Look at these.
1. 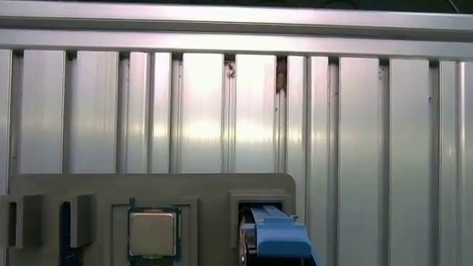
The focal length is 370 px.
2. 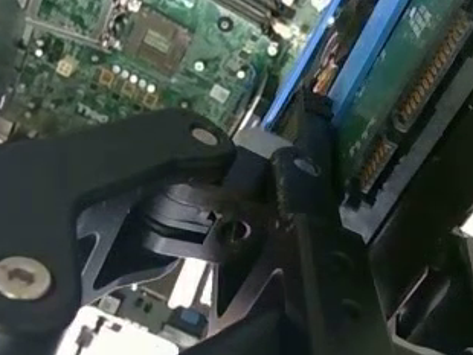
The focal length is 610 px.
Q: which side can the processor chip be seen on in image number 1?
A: left
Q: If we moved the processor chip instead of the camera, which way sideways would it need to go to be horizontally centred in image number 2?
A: right
